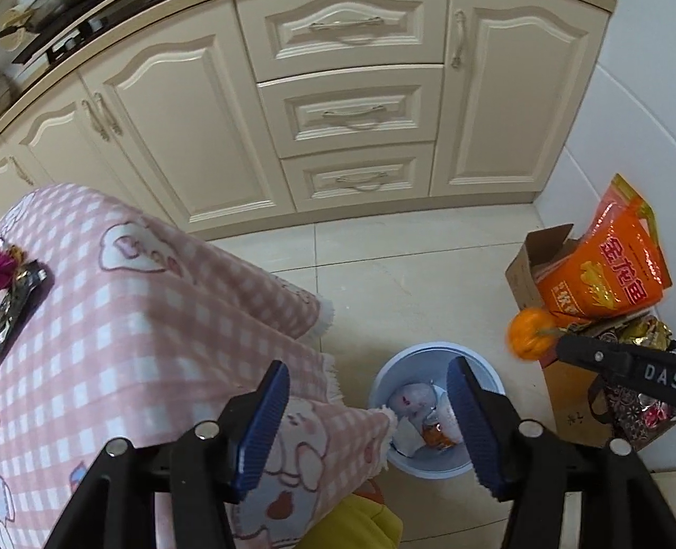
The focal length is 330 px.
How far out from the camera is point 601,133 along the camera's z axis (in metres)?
0.564

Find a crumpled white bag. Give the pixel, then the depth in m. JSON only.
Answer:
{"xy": [411, 397], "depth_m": 0.714}

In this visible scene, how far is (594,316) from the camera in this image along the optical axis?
607mm

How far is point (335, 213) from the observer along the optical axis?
1.018m

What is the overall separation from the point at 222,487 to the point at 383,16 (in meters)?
0.699

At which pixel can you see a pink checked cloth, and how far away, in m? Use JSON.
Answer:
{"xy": [125, 325], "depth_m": 0.135}

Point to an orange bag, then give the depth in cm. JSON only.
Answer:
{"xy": [623, 273], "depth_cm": 51.8}

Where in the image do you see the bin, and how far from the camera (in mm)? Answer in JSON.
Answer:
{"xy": [382, 388], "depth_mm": 576}

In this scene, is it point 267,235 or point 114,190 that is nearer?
point 114,190

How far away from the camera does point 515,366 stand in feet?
2.488

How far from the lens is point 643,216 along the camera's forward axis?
46.5 cm

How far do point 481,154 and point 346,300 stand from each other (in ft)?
1.858

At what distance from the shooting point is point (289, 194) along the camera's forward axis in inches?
36.08

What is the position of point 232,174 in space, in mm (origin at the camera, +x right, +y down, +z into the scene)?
(-290, -271, 827)

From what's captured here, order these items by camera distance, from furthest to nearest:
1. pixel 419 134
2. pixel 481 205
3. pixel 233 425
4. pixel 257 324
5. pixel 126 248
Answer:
pixel 481 205, pixel 419 134, pixel 257 324, pixel 126 248, pixel 233 425

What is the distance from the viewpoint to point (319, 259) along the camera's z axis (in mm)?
997

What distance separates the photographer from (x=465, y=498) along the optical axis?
610mm

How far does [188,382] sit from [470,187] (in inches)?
38.21

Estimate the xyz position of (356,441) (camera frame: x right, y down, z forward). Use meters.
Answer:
(0.013, 0.133, 0.236)

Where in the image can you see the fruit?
(530,333)

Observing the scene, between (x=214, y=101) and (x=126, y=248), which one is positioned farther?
(x=214, y=101)

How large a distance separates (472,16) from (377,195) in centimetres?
57.8
